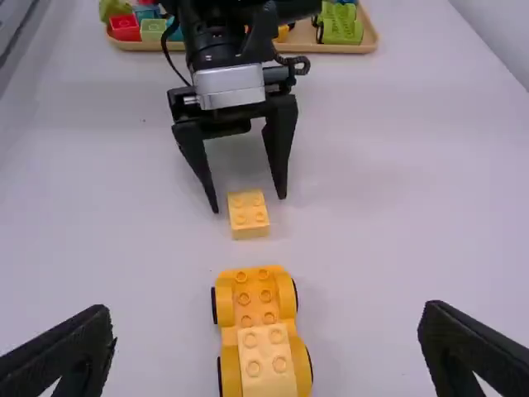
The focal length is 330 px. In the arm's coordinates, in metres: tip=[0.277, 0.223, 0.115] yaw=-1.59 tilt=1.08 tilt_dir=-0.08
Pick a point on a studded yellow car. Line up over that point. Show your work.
Studded yellow car: at (263, 361)
Spot straight below the gripper: (248, 377)
Gap right in the image ≈ 0.009 m
Gap up in the image ≈ 0.008 m
Image right, in the arm's axes = (cos(yaw), sin(yaw)) = (cos(-1.59), sin(-1.59)) = (-0.019, -1.000)
Image up, in the arm's axes = (-sin(yaw), cos(yaw)) = (1.000, -0.019)
Move = gap right × image right + gap up × image up = 0.009 × (-0.019, -1.000) + 0.008 × (1.000, -0.019) = (0.008, -0.009) m
New position = tip + move = (0.277, 0.223) + (0.008, -0.009) = (0.285, 0.214) m
Distance to move = √(0.008² + (-0.009)²) = 0.012 m
Lined up before the move (within 0.02 m)? 0.012 < 0.02, so yes
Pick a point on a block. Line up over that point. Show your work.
Block: at (246, 207)
Spot straight below the gripper: (248, 377)
Gap right in the image ≈ -0.004 m
Gap up in the image ≈ 0.131 m
Image right, in the arm's axes = (cos(yaw), sin(yaw)) = (cos(-1.59), sin(-1.59)) = (-0.019, -1.000)
Image up, in the arm's axes = (-sin(yaw), cos(yaw)) = (1.000, -0.019)
Move = gap right × image right + gap up × image up = -0.004 × (-0.019, -1.000) + 0.131 × (1.000, -0.019) = (0.131, 0.002) m
New position = tip + move = (0.277, 0.223) + (0.131, 0.002) = (0.408, 0.225) m
Distance to move = √(0.131² + 0.002²) = 0.131 m
Lined up before the move (within 0.02 m)? 0.131 ≥ 0.02, so no
